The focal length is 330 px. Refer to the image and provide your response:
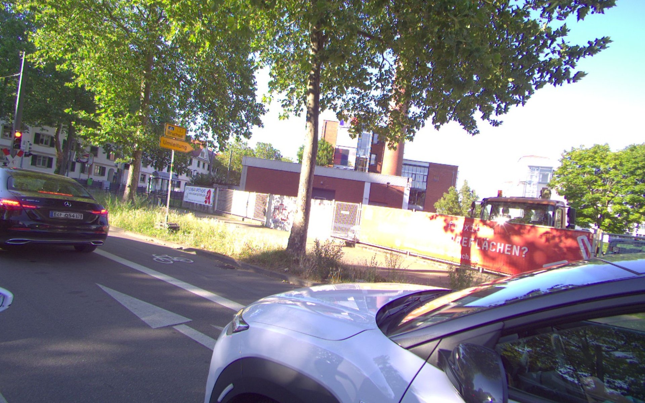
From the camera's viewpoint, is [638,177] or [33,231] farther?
[638,177]

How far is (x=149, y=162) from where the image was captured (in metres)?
57.2

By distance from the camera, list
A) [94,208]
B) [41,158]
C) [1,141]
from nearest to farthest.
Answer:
1. [94,208]
2. [1,141]
3. [41,158]

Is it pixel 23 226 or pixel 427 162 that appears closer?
pixel 23 226

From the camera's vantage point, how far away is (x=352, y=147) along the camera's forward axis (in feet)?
178

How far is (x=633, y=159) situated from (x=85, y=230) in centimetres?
3095

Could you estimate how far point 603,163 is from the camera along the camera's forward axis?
24043 millimetres

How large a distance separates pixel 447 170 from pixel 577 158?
124 ft

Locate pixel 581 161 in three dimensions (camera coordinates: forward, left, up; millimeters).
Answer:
(24126, -18700, 3418)

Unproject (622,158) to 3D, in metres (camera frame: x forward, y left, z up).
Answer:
(23.94, -21.56, 3.63)

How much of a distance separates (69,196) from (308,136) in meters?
4.96

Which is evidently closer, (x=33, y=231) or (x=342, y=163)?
(x=33, y=231)

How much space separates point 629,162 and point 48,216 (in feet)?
104

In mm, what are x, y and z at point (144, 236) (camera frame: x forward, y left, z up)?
(9993, 5410, -747)

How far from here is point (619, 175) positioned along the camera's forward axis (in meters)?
22.8

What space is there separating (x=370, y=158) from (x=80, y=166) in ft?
160

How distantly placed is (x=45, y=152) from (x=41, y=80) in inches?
1109

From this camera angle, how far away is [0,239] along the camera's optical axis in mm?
5017

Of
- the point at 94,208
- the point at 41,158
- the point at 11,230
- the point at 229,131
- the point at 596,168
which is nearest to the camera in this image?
the point at 11,230

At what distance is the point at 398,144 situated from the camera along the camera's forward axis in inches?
396

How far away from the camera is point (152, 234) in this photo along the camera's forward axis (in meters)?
10.1

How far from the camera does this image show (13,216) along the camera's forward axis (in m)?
5.09

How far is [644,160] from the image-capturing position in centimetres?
2269
